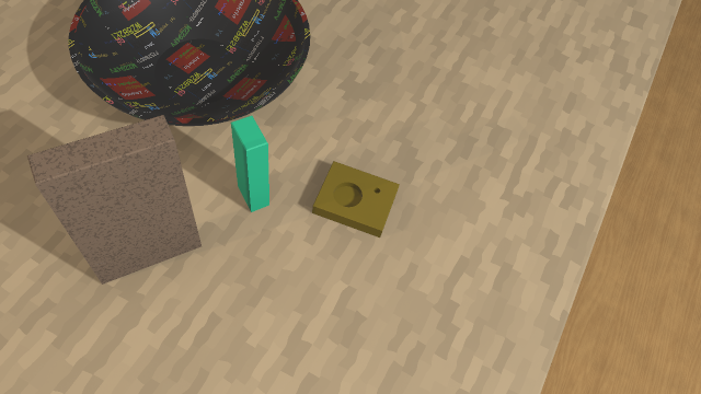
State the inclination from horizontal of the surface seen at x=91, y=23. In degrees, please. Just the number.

54

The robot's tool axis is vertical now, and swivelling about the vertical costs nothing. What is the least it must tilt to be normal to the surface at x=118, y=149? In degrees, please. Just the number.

1

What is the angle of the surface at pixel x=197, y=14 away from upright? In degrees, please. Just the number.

57

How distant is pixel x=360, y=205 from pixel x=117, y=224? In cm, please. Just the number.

19.1

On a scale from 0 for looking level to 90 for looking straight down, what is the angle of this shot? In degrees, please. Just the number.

58

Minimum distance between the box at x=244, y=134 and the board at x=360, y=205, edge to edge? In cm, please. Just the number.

3.6

